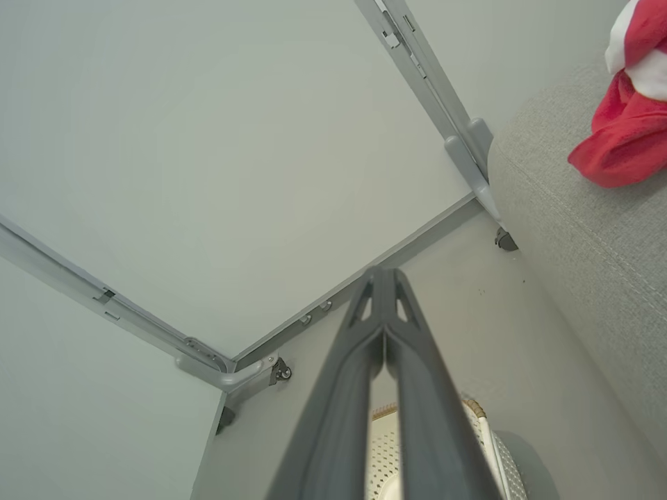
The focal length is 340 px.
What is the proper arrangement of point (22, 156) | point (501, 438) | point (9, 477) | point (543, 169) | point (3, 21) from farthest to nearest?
point (22, 156) → point (3, 21) → point (9, 477) → point (501, 438) → point (543, 169)

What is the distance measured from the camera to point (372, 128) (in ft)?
2.519

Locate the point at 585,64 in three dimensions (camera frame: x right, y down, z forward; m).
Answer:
(0.291, -0.217, 0.355)

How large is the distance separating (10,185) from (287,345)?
2.659ft

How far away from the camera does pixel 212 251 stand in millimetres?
941

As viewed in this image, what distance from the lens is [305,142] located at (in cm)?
78.7

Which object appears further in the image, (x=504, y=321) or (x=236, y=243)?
(x=236, y=243)

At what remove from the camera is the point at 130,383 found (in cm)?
85.1

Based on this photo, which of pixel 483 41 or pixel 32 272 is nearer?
pixel 483 41

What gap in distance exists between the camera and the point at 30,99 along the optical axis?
2.445 ft

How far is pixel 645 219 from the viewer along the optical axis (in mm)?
206

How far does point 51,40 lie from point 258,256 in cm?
60.8

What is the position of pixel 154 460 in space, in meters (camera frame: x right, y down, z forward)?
(-0.399, 0.473, 0.791)

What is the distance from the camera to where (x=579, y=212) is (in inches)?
10.33

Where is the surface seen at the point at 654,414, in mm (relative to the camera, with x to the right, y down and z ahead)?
(220, 114, 203)

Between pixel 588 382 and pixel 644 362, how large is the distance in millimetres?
328

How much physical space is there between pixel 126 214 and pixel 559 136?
0.929 m

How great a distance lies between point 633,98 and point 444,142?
1.969 ft

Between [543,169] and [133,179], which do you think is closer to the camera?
[543,169]

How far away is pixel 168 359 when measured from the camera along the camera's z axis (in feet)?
3.154

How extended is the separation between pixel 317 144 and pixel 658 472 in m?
0.792

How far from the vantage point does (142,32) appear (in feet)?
2.237

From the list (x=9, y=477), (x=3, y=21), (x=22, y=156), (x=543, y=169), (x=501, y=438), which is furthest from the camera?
(x=22, y=156)
